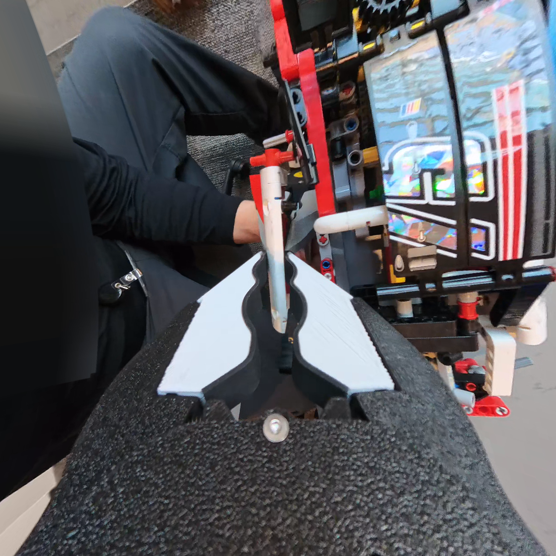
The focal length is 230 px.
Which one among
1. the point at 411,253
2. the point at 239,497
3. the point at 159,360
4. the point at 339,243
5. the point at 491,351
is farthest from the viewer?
the point at 339,243

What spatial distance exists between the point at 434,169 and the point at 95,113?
1.500ft

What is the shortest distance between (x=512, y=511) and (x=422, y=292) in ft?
0.22

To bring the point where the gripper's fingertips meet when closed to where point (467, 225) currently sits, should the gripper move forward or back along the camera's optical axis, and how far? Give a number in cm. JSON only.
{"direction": "back", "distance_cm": 6.8}

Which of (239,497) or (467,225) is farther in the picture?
(467,225)

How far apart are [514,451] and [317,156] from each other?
0.774 feet

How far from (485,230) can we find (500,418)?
0.520ft

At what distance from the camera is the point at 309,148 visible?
10.6 cm

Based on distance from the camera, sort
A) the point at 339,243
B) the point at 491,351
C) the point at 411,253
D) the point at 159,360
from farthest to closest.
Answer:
the point at 339,243, the point at 491,351, the point at 411,253, the point at 159,360

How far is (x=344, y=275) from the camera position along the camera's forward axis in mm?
163

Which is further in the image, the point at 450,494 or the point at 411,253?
the point at 411,253

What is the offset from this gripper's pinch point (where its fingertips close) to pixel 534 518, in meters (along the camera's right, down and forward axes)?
(0.186, 0.189, 0.017)

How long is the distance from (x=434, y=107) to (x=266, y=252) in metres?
0.09

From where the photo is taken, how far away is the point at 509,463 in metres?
0.17

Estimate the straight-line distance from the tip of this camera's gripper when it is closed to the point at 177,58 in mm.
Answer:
455

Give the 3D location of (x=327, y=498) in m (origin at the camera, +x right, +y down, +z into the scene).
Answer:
(0.009, 0.039, 0.042)

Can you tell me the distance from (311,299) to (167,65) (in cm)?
48.6

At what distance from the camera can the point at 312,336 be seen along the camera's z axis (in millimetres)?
79

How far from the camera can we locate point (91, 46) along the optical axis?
0.32 m

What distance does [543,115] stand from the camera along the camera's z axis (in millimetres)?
73

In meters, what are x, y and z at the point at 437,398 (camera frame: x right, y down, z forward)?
(0.042, 0.032, 0.062)

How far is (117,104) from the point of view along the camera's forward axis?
349 millimetres

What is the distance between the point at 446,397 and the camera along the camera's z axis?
0.06 metres

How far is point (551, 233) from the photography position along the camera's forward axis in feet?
0.26

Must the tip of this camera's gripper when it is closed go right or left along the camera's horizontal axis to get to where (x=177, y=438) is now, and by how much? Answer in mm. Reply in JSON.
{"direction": "left", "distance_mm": 21}

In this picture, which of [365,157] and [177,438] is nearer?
[177,438]

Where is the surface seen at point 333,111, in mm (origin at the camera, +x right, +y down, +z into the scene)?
(28, -85, 119)
